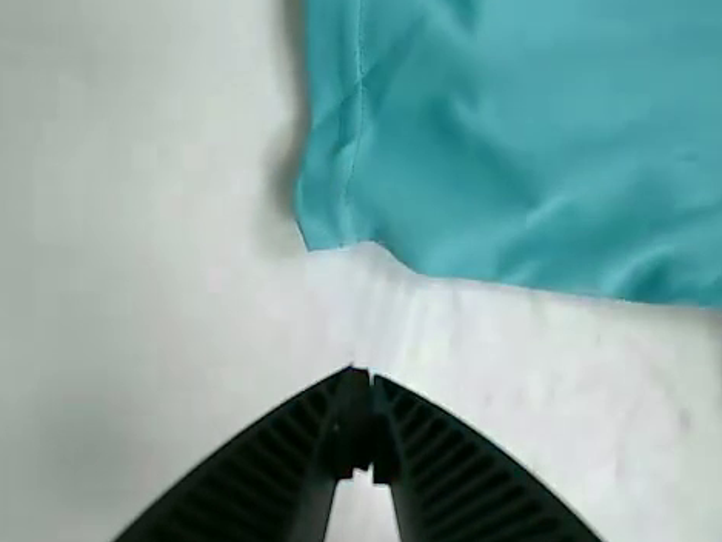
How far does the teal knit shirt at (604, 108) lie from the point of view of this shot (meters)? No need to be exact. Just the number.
0.25
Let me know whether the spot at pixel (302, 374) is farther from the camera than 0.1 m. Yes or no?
Yes
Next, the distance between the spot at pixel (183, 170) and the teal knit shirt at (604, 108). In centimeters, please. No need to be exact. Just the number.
16
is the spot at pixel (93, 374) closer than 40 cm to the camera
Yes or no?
Yes
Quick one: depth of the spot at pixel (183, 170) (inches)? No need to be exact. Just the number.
11
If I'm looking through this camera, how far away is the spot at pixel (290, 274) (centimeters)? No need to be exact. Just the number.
27
